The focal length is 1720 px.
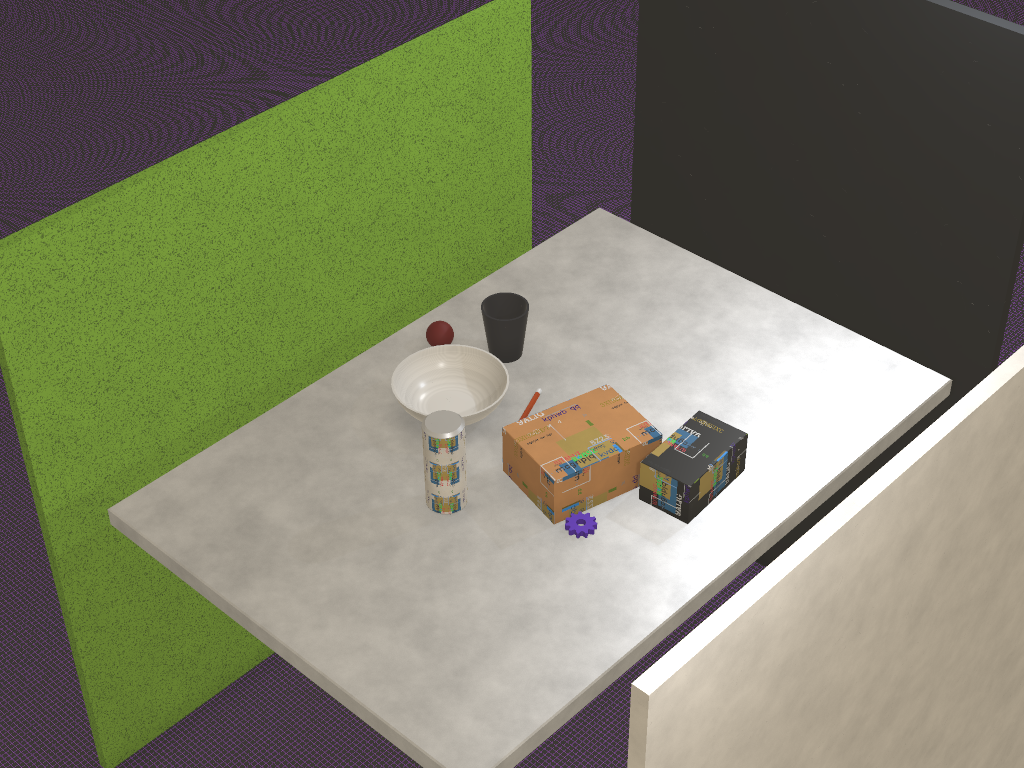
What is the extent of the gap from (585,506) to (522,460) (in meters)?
0.098

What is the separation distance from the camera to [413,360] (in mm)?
2354

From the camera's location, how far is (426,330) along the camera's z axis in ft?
7.980

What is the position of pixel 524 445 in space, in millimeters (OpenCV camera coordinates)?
(16, 77, 2163)

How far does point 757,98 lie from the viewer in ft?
8.233

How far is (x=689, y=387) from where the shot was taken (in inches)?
93.24

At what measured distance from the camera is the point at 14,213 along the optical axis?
391.4 centimetres

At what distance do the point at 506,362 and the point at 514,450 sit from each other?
258 mm

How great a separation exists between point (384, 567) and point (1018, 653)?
879 mm

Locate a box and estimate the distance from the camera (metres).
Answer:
(578, 452), 2.151 metres

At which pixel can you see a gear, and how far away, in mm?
[583,529], 2139 mm

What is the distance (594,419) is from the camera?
2.201 meters

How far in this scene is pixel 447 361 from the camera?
2374 mm

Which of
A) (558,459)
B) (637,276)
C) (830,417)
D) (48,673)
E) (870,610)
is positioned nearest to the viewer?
(870,610)

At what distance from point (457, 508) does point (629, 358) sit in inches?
15.50

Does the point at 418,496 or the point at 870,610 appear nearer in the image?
the point at 870,610

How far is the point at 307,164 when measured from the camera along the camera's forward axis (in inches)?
95.21

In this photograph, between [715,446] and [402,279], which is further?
[402,279]

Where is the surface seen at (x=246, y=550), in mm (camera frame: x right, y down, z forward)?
(-328, 206, 2128)
